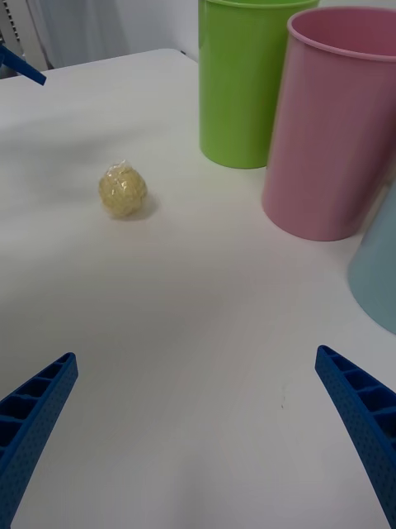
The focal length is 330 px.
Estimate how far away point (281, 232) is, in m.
0.438
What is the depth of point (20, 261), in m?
0.394
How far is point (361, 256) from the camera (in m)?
0.347
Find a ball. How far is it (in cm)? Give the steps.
Pixel: (124, 191)
Opposite edges: (105, 208), (140, 174)
Apparent size = sqrt((140 - 105)**2 + (208 - 174)**2) = 49 px
Physical size ~ 6.4 cm
Distance from the camera = focal length * physical size / apparent size = 330 * 6.4 / 49 = 43.1 cm
